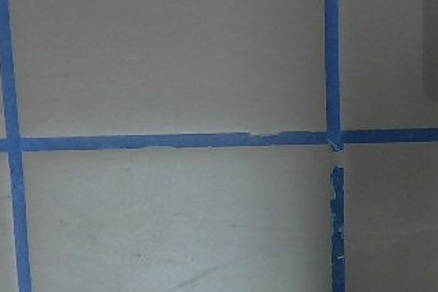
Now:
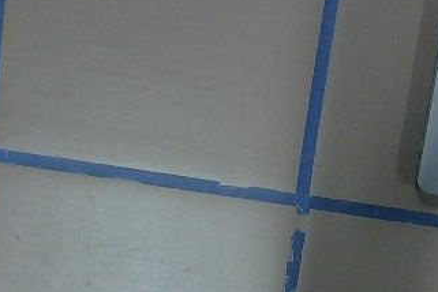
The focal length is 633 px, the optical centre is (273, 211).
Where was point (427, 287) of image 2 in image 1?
out of view
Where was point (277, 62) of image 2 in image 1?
[287, 1]
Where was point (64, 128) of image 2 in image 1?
[88, 106]
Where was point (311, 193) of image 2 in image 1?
[342, 127]
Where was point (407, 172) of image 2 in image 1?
[434, 90]
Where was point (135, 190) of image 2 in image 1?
[169, 155]
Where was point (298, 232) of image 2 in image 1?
[336, 169]
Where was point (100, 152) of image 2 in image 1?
[127, 123]
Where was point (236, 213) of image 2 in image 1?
[272, 161]
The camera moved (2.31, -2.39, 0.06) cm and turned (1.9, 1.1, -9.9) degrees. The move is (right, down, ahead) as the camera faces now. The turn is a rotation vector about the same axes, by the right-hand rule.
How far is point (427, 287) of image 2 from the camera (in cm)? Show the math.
Match in image 1: out of view, so can't triangulate
Estimated depth ≈ 48.3 cm
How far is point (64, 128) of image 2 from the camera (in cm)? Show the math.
Match in image 1: (88, 106)
Lens distortion: small
Corrected for the turn = (88, 106) rotated by (-1.9, -1.1, 9.9) degrees = (95, 96)
Disparity in y = 96 - 128 = -32 px
Pixels from centre = 96 - 211 = -115 px
Depth = (focal length · move down - pixels from centre · move ahead) / disparity = (633 · (-2.39) - (-115) · 0.06) / (-32) = (-1512.87 - (-6.9)) / (-32) = -1505.97 / (-32) = 47.1 cm
